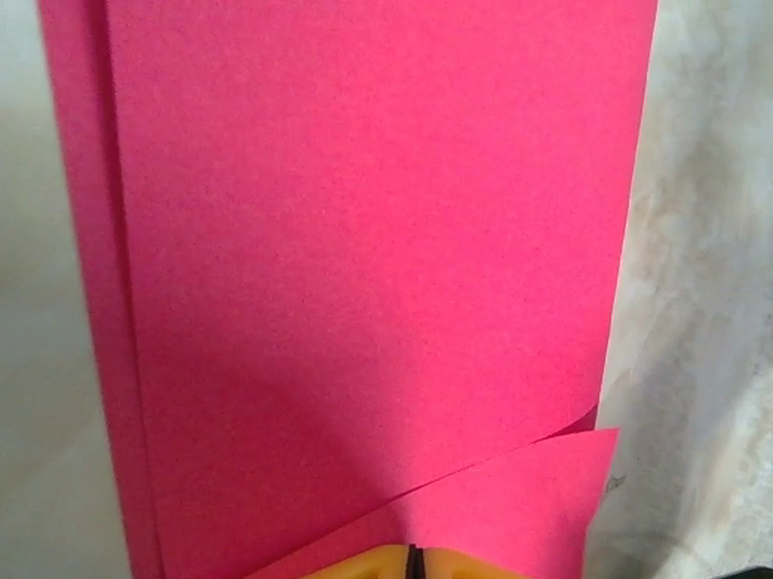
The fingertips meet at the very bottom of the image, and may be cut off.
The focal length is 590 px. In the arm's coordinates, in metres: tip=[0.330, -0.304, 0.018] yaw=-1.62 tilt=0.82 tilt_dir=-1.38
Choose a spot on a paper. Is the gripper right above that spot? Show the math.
Paper: pixel (377, 189)
Going straight down, the gripper lands at: (401, 565)
Error right in the picture ≈ -0.005 m
Error up in the picture ≈ 0.060 m
Picture right, in the arm's axes = (cos(yaw), sin(yaw)) = (cos(-1.62), sin(-1.62)) = (-0.049, -0.999)
Picture up, in the arm's axes = (-sin(yaw), cos(yaw)) = (0.999, -0.049)
Move = error right × picture right + error up × picture up = -0.005 × (-0.049, -0.999) + 0.060 × (0.999, -0.049) = (0.060, 0.002) m
Target = tip + move = (0.330, -0.304) + (0.060, 0.002) = (0.390, -0.302) m
Distance to move = √(0.060² + 0.002²) = 0.060 m
Lined up (within 0.02 m)? 0.060 ≥ 0.02, so no
